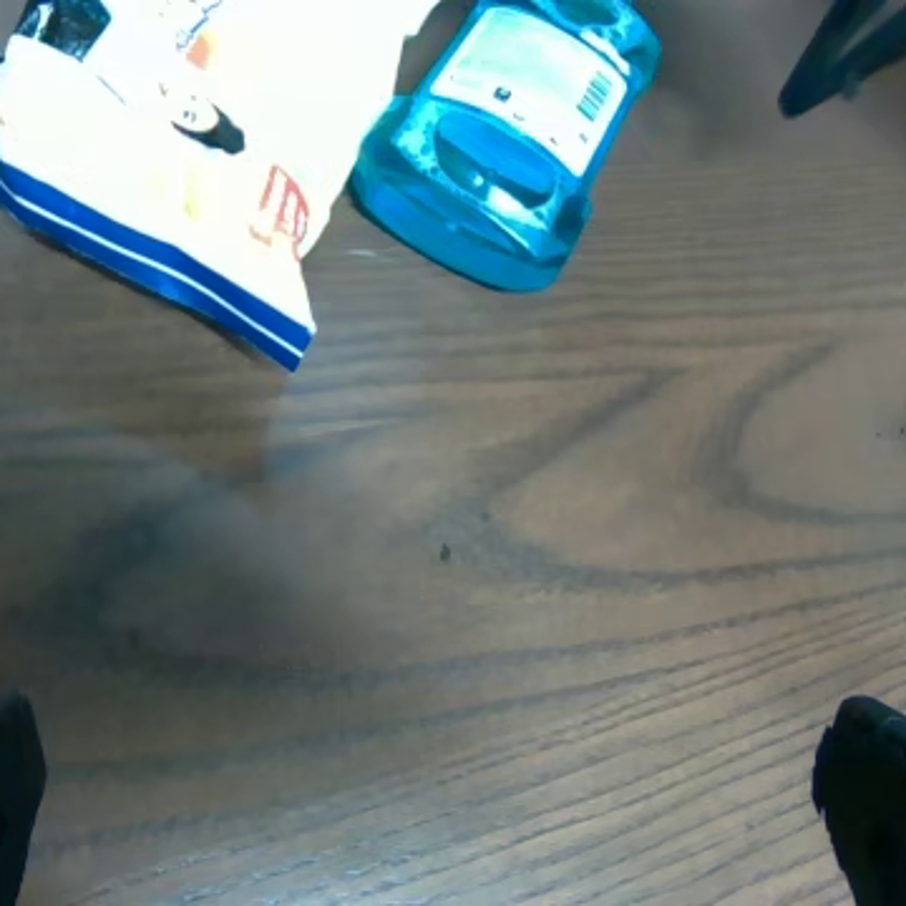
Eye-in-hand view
Which side would I find the snack bag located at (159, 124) on relative to my fingers, left or right? Answer: left
Which side would I find the blue mouthwash bottle located at (484, 152) on relative to my fingers, left or right? Answer: right
Find how much the blue mouthwash bottle located at (484, 152) is above or below the end effector axis, per the wrist camera. Use m. A rough figure will do. Count up as positive. Answer: 0.04
Looking through the gripper camera, what's the vertical distance between the gripper's aim line and the snack bag (m)? A rough figure will do. Use signs: + is up. Answer: 0.06
Estimate how far from the lens the snack bag is. Use m. A rough figure will do. Answer: 0.20
Estimate how much forward motion is left before the fingertips come level with the blue mouthwash bottle located at (484, 152). Use m. A rough figure will do. Answer: 0.21
